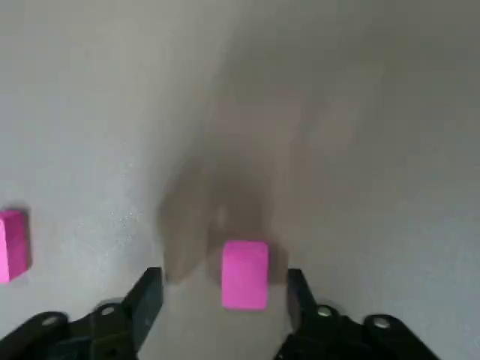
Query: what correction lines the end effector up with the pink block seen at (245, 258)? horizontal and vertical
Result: right: 1.1 centimeters and up: 1.6 centimeters
